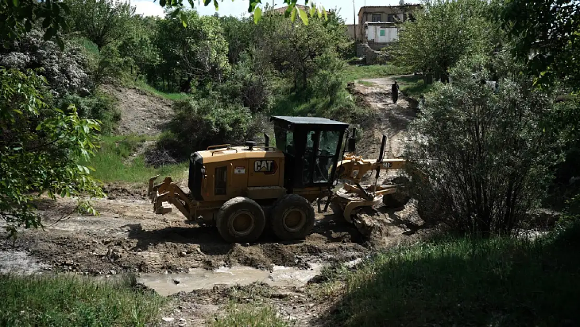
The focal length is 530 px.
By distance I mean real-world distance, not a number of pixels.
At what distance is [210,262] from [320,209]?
4708 millimetres

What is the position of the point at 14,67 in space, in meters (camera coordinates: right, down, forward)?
(-9.48, -3.31, 18.28)

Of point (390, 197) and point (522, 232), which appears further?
point (390, 197)

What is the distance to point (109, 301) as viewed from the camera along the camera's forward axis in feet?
22.0

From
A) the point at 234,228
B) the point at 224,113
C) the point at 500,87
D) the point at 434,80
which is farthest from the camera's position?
the point at 434,80

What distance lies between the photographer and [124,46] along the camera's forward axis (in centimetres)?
3006

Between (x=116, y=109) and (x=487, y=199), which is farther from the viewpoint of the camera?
(x=116, y=109)

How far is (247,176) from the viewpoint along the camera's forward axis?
37.8ft

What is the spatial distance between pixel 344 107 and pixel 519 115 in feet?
50.0

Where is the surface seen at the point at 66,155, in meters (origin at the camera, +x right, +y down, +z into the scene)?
(-2.53, -0.09, 5.98)

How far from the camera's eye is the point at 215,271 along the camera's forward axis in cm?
989

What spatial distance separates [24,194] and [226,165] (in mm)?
5655

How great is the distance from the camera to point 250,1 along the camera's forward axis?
461 cm

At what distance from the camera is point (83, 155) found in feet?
18.8

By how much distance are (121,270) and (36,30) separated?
1469cm

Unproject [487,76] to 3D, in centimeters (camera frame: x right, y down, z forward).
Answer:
(340, -149, 911)

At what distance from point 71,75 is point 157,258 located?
522 inches

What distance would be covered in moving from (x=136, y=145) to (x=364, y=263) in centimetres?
1417

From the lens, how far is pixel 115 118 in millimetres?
23766

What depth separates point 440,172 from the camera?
9.20 metres

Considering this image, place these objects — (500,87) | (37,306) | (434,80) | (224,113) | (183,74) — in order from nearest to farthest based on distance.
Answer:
(37,306), (500,87), (224,113), (434,80), (183,74)

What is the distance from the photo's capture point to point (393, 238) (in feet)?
37.4

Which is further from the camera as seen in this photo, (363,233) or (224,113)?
(224,113)
